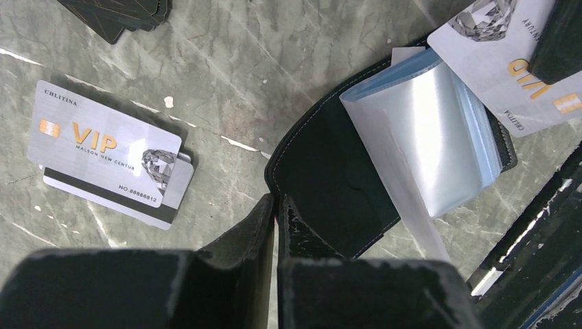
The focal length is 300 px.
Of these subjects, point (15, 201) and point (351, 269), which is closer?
point (351, 269)

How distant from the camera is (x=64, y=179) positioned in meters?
0.190

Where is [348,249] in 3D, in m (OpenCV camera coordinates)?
(0.040, 0.058, 0.206)

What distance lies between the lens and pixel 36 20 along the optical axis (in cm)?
16.5

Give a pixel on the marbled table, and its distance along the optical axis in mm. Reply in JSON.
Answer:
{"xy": [234, 62], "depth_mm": 174}

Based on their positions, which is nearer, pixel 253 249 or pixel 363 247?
pixel 253 249

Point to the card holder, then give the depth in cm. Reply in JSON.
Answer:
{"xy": [330, 178], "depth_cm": 18.8}

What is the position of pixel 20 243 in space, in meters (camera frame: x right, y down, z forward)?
(-0.202, 0.058, 0.220)

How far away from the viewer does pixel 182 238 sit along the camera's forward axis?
0.219 meters

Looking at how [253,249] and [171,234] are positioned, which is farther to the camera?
[171,234]

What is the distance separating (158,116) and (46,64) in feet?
0.228

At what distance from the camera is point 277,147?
17.9cm

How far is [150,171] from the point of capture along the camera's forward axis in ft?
0.617

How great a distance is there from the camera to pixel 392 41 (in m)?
0.170

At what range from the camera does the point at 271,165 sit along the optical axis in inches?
6.83

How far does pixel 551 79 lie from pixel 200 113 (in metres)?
0.180

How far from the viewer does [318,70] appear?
17.6 centimetres

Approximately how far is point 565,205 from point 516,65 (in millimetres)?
144

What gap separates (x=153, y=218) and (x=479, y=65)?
0.688 ft
